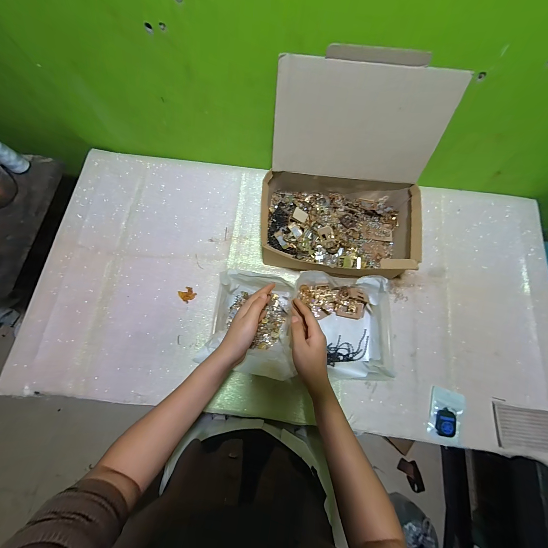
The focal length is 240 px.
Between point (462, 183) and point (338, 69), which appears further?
point (462, 183)

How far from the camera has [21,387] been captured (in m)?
0.494

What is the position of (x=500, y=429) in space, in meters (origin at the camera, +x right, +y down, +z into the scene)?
(0.452, 0.311, 0.477)

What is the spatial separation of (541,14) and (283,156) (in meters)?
0.390

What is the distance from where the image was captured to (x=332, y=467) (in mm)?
329

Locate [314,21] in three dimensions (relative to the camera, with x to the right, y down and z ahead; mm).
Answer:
(61, -381, 360)

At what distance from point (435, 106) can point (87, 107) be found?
710 millimetres

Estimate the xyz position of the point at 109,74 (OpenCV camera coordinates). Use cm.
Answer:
(-31.5, -38.4, 45.8)

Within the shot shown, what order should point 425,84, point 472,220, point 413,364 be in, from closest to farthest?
point 425,84 < point 413,364 < point 472,220

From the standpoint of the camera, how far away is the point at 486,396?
501mm

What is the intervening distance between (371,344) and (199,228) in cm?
49.2

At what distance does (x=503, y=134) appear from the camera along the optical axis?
18.70 inches

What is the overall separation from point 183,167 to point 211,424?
62.1 cm

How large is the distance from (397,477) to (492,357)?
2.851 ft

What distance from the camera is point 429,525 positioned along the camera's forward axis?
2.812 ft

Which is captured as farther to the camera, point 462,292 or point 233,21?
point 462,292

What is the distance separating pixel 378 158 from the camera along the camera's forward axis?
491 mm

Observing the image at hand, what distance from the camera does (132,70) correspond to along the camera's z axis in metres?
0.448

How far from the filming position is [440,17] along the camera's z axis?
1.126 ft

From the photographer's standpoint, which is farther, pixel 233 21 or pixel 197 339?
pixel 197 339

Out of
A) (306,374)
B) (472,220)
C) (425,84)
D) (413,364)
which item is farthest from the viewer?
(472,220)

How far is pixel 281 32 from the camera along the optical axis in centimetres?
37.2

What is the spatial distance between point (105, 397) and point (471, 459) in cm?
120.0
